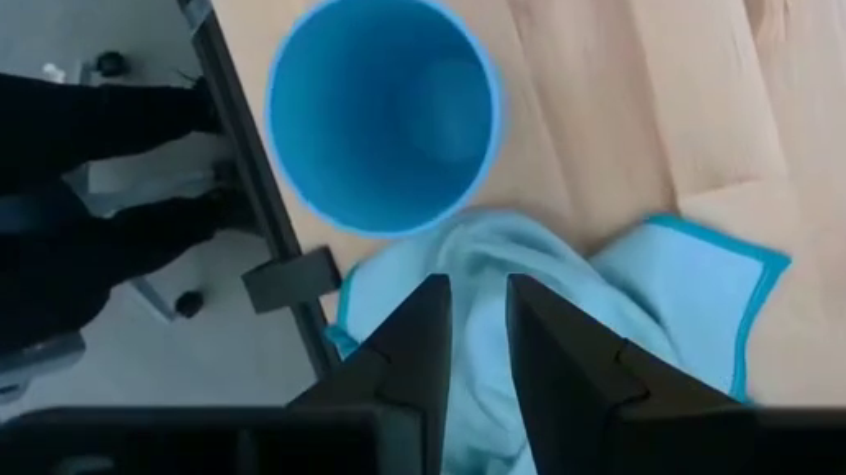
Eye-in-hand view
### What lateral offset do the fingertips have to make up to be aligned with the light blue cup at pixel (382,102)?
left 0.035 meters

### What distance along the pointing axis separates the jaws from the light blue cup at pixel (382,102)?
0.151 meters

